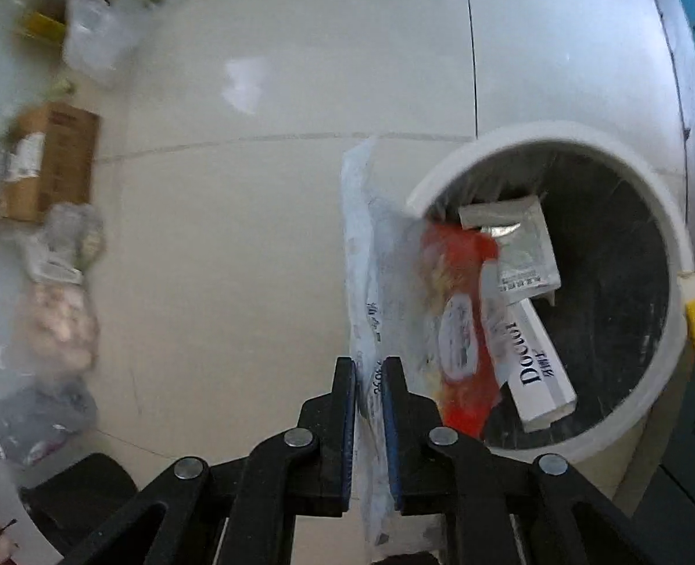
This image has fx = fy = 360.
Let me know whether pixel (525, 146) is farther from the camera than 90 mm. yes
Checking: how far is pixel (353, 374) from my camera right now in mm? 110 mm
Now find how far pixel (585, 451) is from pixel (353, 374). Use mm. 218 mm
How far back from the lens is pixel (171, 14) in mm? 423 mm
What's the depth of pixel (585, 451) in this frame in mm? 197 mm
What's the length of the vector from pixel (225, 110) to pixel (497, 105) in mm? 374 mm
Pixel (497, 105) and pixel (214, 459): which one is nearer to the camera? pixel (497, 105)
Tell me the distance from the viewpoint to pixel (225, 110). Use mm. 441 mm
